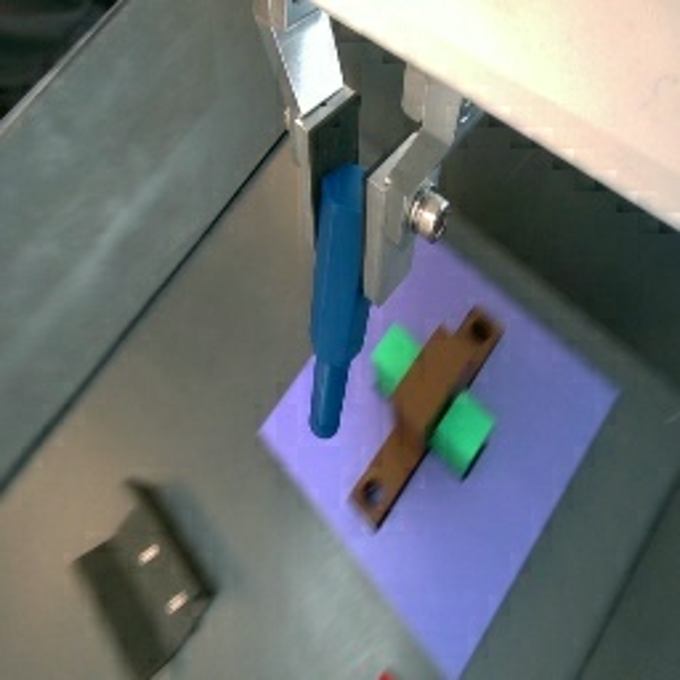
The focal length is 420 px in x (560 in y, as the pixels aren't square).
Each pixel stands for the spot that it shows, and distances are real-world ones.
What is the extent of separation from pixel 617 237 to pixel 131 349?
1.766ft

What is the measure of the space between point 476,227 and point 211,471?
1.200ft

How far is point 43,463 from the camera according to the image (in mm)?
496

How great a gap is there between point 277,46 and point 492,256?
1.333 feet

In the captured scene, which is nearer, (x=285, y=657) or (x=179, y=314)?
(x=285, y=657)

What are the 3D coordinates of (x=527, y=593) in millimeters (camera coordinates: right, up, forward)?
(175, -171, 369)

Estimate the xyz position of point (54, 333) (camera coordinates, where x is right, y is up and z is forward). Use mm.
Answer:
(-336, 5, 496)

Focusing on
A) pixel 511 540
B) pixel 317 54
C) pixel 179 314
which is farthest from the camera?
pixel 179 314

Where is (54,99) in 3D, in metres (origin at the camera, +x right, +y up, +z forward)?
(-0.321, 0.208, 0.473)

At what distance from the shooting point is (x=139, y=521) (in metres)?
0.446

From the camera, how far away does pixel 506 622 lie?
0.365m

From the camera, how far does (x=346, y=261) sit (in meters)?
0.141

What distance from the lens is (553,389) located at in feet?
1.194

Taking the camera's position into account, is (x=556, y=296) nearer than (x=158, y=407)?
Yes

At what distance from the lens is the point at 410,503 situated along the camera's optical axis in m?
0.359

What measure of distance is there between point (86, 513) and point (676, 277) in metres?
0.615

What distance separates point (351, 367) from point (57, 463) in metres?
0.372

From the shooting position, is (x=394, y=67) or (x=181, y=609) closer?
(x=181, y=609)

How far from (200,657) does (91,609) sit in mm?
132

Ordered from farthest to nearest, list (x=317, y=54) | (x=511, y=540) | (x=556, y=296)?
1. (x=556, y=296)
2. (x=511, y=540)
3. (x=317, y=54)

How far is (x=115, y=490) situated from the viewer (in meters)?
0.470

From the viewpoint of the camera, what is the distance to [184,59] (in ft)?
1.696

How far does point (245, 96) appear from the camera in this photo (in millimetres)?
549
